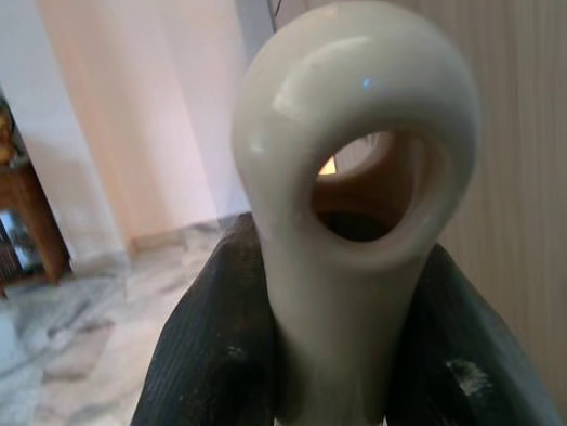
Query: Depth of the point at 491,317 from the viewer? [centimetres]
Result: 6.5
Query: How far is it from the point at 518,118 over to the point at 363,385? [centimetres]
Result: 60.6
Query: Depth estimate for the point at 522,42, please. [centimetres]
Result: 54.0
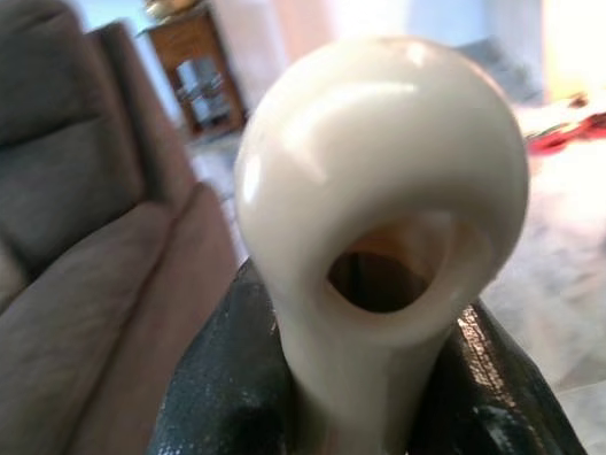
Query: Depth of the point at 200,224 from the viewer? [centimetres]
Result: 98.9
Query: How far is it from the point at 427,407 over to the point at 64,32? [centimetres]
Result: 92.9
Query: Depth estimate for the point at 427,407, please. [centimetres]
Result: 6.7
